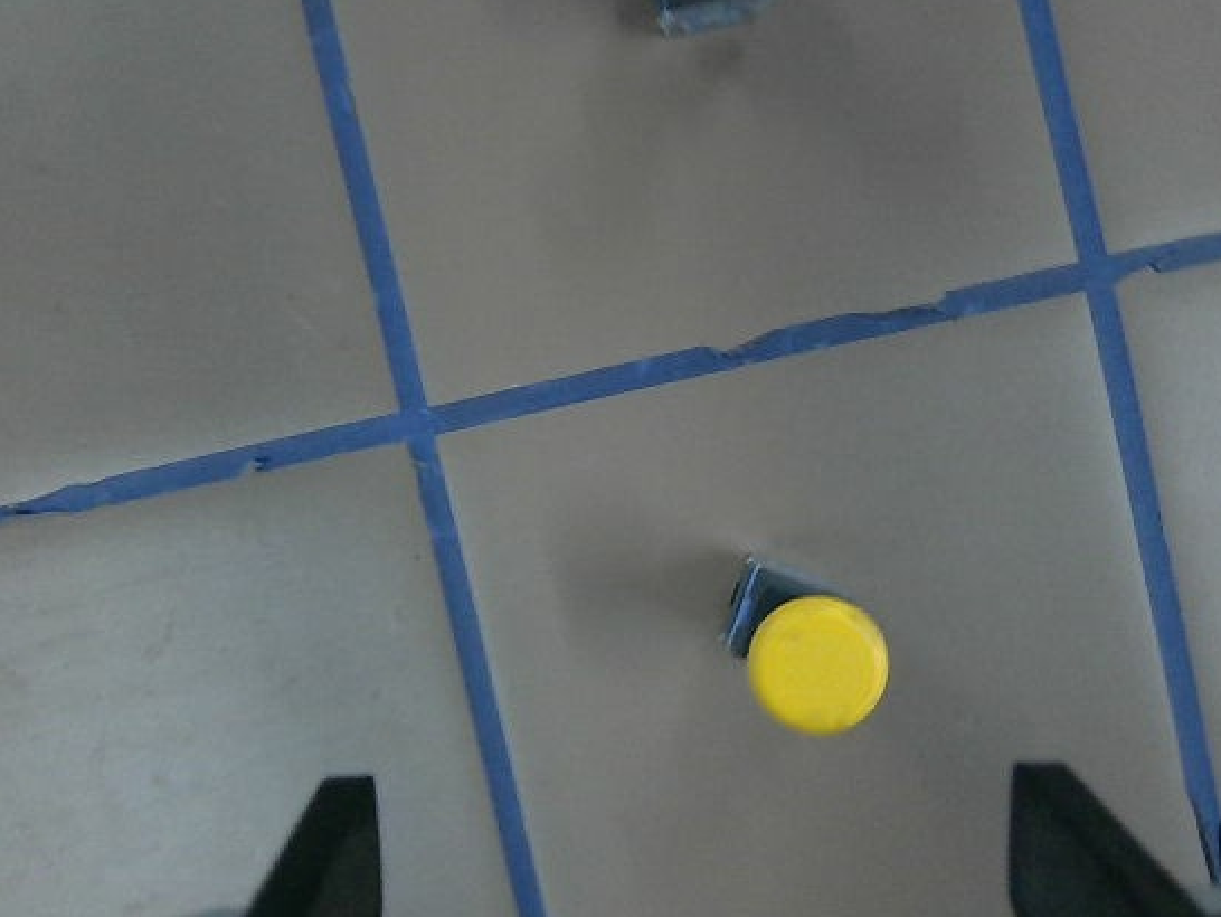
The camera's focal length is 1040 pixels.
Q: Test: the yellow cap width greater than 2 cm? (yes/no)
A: Yes
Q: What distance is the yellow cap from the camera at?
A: Approx. 28.6 cm
